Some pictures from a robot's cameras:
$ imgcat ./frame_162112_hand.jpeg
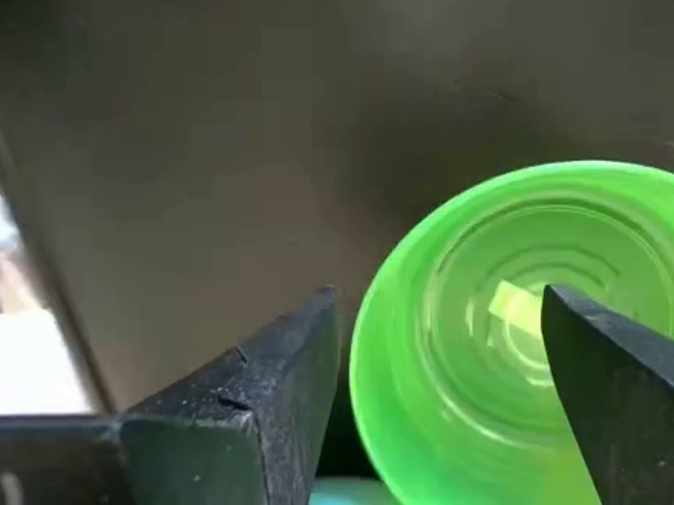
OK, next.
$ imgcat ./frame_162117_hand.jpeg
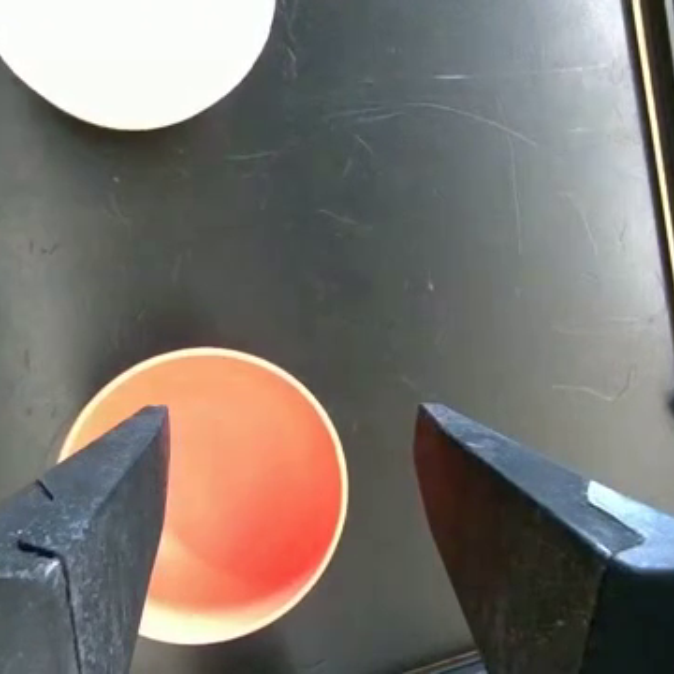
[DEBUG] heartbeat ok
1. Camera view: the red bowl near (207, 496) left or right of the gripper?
left
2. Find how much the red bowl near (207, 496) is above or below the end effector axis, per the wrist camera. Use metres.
down: 0.162 m
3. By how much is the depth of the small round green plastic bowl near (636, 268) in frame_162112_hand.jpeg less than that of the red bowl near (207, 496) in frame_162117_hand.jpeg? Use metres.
0.204 m
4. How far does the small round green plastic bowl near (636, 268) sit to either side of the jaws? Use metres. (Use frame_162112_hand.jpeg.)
right: 0.063 m
